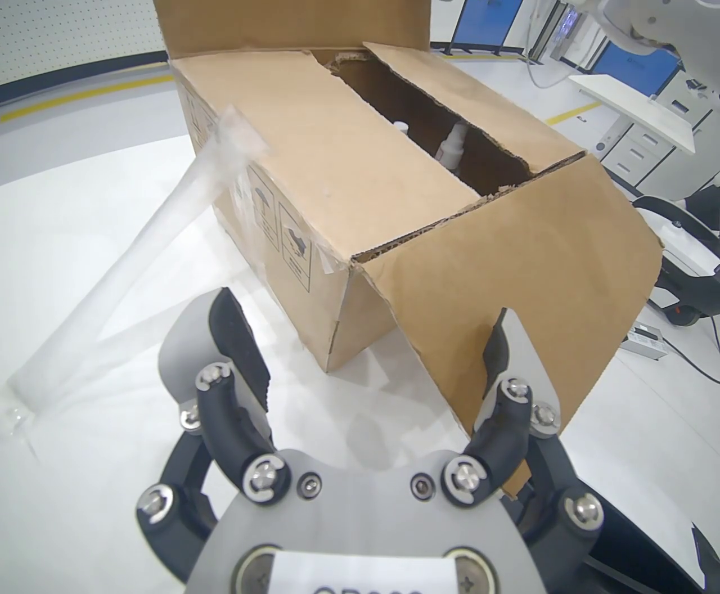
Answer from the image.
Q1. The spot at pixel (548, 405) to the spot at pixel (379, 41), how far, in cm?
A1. 37.8 centimetres

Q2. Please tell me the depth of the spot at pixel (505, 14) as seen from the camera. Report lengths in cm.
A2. 312.1 centimetres

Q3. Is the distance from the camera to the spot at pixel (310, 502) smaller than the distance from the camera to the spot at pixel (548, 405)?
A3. Yes

